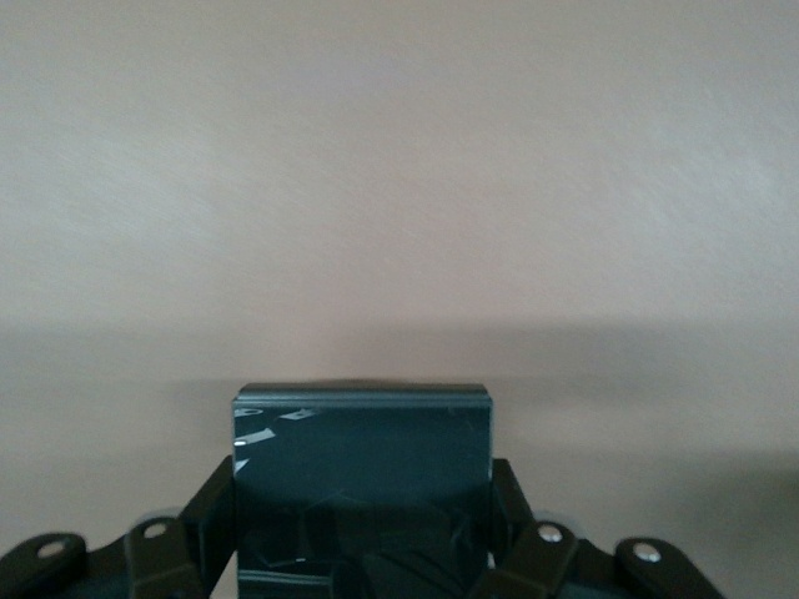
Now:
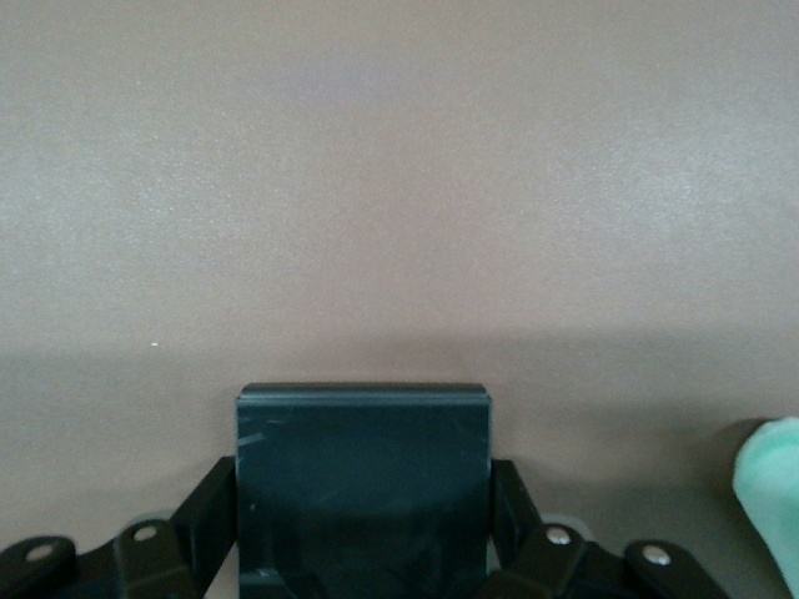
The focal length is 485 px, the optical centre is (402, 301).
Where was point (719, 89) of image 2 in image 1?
out of view
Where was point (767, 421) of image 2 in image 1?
out of view
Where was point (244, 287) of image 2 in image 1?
[467, 352]
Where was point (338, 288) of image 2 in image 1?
[540, 354]
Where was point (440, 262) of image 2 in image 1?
[619, 335]
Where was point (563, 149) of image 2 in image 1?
[720, 248]
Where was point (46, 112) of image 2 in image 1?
[318, 209]
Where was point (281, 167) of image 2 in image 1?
[501, 258]
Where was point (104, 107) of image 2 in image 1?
[363, 206]
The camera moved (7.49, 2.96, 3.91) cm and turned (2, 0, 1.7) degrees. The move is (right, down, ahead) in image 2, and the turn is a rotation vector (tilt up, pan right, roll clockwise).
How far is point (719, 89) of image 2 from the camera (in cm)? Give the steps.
Same point in image 1: out of view, so can't triangulate
Depth ≈ 15.3 cm
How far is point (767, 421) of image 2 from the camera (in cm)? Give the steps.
Same point in image 1: out of view, so can't triangulate
Depth ≈ 15.7 cm
